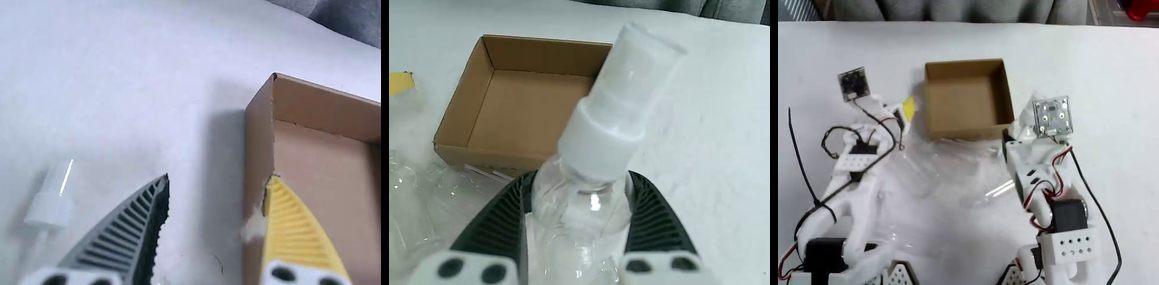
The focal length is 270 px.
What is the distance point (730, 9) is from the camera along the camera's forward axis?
0.44 meters

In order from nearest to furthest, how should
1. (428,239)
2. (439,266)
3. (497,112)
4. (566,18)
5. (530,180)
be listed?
(439,266) < (530,180) < (428,239) < (497,112) < (566,18)

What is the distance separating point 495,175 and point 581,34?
261 millimetres

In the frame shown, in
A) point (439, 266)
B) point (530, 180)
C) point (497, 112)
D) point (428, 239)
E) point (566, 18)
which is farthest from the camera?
point (566, 18)

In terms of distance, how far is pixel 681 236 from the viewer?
88 millimetres

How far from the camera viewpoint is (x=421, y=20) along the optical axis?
0.42 meters

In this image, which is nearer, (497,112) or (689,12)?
(497,112)

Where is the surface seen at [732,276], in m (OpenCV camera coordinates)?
(0.131, 0.119, 0.238)

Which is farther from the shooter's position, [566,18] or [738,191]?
[566,18]

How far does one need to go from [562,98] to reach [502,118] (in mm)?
76

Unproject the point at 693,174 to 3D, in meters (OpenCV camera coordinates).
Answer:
(0.117, 0.034, 0.287)

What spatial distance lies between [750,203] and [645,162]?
11.1 cm

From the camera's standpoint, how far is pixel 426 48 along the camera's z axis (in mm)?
389

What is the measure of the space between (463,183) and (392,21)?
1.064 feet

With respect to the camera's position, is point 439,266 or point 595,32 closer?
point 439,266

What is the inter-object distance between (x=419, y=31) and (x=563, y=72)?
24.3cm

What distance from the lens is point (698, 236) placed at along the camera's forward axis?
25.4cm

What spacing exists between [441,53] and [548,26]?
0.16 m

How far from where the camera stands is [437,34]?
0.41 metres

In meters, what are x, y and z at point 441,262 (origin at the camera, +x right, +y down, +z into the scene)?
(-0.039, 0.033, 0.074)

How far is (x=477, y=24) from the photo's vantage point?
1.396 ft

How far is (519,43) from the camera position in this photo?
0.32 meters

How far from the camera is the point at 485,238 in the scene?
8.8 centimetres
